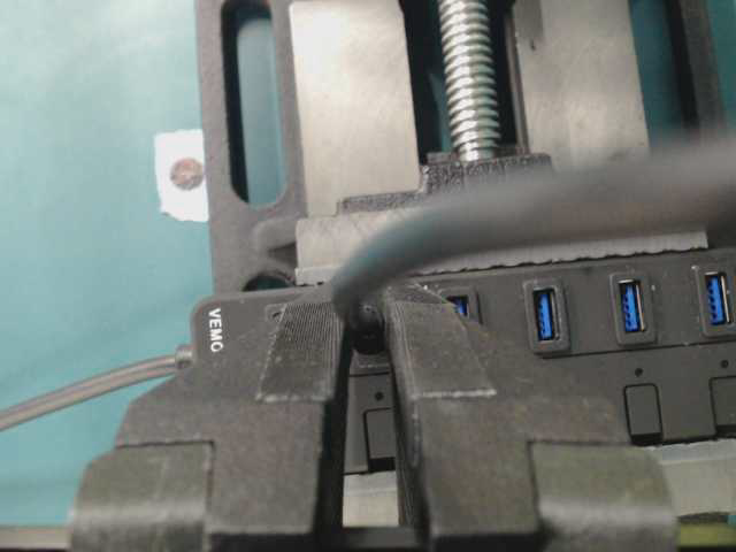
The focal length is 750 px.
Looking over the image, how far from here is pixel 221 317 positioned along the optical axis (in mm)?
182

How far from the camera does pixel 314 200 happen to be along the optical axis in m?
0.21

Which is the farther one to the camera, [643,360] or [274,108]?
[274,108]

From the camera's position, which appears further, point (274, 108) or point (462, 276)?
point (274, 108)

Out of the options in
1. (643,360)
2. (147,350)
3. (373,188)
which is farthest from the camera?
(147,350)

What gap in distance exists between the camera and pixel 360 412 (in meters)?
0.18

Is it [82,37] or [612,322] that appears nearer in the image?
[612,322]

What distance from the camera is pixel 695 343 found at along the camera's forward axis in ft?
0.59

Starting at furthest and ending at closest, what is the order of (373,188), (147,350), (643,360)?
(147,350) → (373,188) → (643,360)

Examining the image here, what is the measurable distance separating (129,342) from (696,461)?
0.552 feet

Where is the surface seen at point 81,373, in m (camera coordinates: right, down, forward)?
(-0.091, 0.028, 0.239)

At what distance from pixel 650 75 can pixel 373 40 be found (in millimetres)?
96

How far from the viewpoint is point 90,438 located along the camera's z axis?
23.7 cm

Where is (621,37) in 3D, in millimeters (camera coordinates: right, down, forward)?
(74, -72, 215)

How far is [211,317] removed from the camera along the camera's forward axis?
182 mm

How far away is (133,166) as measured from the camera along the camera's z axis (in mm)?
245

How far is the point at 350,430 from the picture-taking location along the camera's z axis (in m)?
0.18

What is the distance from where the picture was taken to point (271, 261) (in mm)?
227

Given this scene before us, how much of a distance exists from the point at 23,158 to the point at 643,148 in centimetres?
19.4

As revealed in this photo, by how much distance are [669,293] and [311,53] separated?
0.12m

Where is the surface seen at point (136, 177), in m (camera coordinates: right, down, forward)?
(-0.075, -0.036, 0.244)

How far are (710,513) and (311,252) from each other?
0.11m

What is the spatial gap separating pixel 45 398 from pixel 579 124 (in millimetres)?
166
